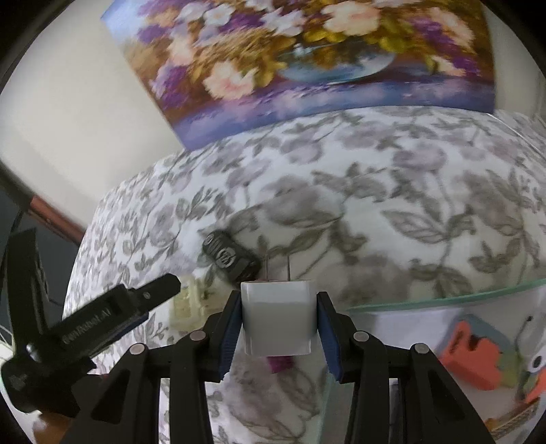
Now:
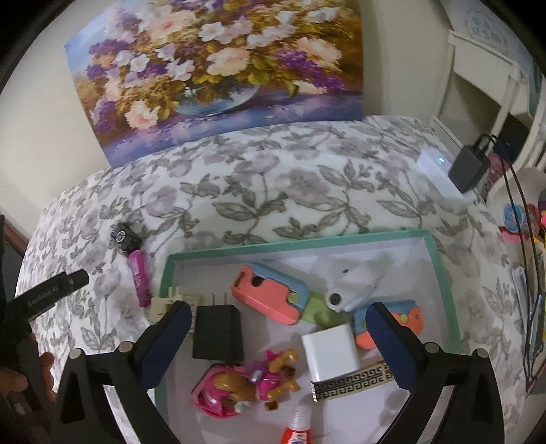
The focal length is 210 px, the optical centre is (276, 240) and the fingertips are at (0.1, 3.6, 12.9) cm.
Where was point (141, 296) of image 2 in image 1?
[275, 360]
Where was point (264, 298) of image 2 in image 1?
[478, 365]
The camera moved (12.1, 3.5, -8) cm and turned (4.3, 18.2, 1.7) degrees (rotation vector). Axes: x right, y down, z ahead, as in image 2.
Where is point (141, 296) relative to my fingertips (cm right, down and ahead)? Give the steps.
Match in image 1: (275, 360)
Lens distortion: large, but it mostly cancels out here
With the camera's turn undone = (275, 360) rotated by (-4.3, -18.2, -1.7) degrees = (208, 390)
Shift in y = 390 - 296 = 94 px
Pixels from centre = 390 - 240 = 150 px
Depth = (focal length * move down - pixels from centre * move ahead) / shift = (210 * 3.5 - 150 * (-8)) / 94 = (735 - (-1200)) / 94 = 1935 / 94 = 20.6 cm
Right of the camera: about -16.0 cm
Down from the camera: about 6.7 cm
From the fingertips = (right, down, depth) - fingertips = (-16.0, 6.7, 20.6) - (0.1, 3.6, 12.9) = (-16.1, 3.1, 7.7) cm
If I closed now, would that point be between the fingertips? no
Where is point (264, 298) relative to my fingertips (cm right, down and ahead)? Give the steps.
Match in image 1: (478, 365)
Lens distortion: too large to triangulate
Depth: about 18.3 cm
Right of the camera: about -1.1 cm
Down from the camera: about 5.2 cm
From the fingertips = (right, down, depth) - fingertips = (-1.1, 5.2, 18.3) - (0.1, 3.6, 12.9) = (-1.2, 1.6, 5.4) cm
If I closed now, would that point be between the fingertips? no
